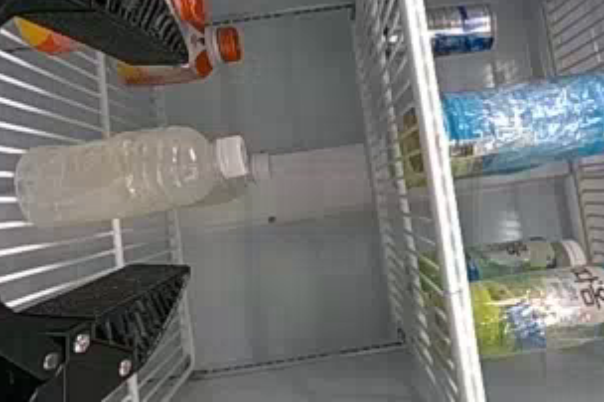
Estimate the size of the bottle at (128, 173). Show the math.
Real size ≈ 15.5 cm
Edges: (16, 193), (246, 154)
Size in the image = √((246 − 16)² + (193 − 154)²) = 233 px
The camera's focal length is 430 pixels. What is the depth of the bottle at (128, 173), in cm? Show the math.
Depth = focal length × real size ÷ size in the image = 430 × 15.5 ÷ 233 = 28.6 cm
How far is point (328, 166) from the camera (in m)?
0.597
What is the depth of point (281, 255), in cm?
59.8
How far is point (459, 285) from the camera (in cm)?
25.6
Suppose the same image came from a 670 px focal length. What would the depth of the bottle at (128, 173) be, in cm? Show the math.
Depth = focal length × real size ÷ size in the image = 670 × 15.5 ÷ 233 = 44.6 cm
